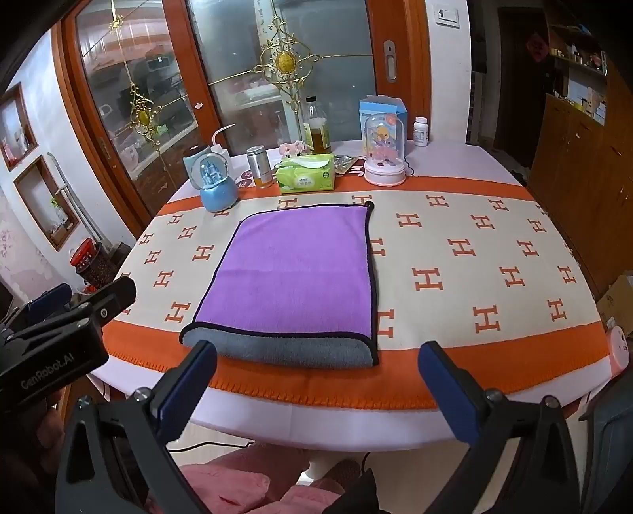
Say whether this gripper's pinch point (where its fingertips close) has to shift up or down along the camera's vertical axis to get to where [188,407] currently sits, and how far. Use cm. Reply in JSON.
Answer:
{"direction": "down", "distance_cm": 2.2}

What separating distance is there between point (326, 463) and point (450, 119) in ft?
4.626

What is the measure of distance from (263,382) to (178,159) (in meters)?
1.111

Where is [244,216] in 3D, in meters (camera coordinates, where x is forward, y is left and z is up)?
(0.545, 0.172, 0.130)

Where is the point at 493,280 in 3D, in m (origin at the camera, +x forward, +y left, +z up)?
(0.335, -0.300, -0.014)

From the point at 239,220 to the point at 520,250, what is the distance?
24.59 inches

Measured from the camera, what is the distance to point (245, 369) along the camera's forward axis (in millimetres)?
307

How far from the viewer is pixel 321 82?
652mm

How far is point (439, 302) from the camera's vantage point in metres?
0.331

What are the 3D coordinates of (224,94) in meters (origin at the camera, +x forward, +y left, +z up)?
(0.685, 0.350, 0.671)

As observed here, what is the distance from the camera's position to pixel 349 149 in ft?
2.369

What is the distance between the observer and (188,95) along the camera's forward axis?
0.641m

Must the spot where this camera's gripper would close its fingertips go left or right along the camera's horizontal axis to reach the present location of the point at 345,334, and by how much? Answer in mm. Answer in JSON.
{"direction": "right", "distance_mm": 35}

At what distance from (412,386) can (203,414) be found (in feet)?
0.929

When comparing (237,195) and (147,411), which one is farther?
(237,195)

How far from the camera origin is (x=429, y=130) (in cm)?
70.7

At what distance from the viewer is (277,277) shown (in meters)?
0.401

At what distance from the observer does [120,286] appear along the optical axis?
11.1 centimetres

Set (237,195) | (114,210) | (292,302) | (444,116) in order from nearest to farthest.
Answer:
(292,302)
(237,195)
(444,116)
(114,210)

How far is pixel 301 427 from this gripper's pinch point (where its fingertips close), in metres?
0.197

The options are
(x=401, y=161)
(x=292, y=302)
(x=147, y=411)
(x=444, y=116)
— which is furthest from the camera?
(x=444, y=116)

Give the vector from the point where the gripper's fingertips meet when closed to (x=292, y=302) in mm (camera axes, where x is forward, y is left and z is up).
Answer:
(235, 38, -10)

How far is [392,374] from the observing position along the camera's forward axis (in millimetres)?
276

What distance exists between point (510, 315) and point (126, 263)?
877 mm

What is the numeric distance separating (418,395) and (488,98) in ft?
12.121

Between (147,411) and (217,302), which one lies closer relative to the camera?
(147,411)

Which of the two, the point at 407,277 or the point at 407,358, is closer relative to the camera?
the point at 407,358
